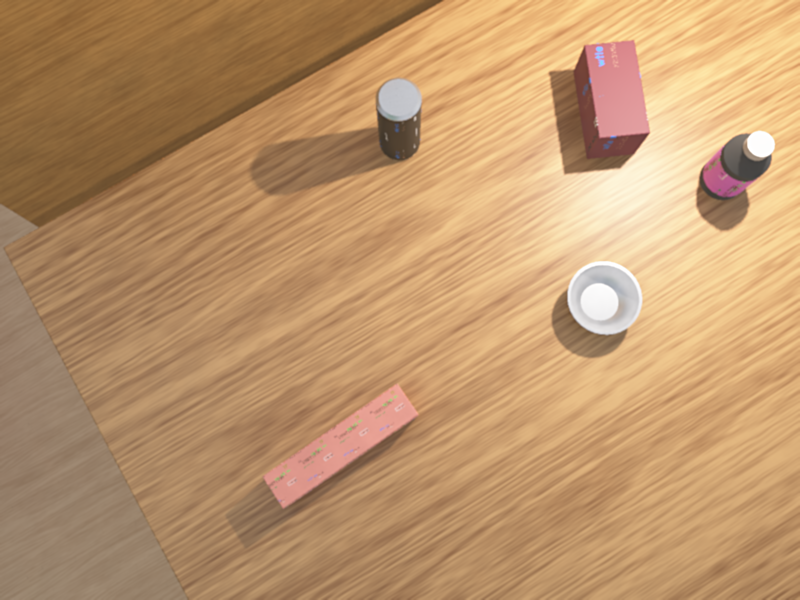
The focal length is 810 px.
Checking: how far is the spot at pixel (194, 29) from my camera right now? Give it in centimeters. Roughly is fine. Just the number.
105

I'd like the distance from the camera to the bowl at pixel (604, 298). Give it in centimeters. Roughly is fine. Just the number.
100

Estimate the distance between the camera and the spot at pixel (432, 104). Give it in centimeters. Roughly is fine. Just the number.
106

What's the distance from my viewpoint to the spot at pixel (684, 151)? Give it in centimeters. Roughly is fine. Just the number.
104

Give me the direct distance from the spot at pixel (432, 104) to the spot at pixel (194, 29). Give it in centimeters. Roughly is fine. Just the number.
32

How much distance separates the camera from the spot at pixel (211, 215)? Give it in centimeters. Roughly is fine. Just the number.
103

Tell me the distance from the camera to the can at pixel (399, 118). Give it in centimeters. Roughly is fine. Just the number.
92

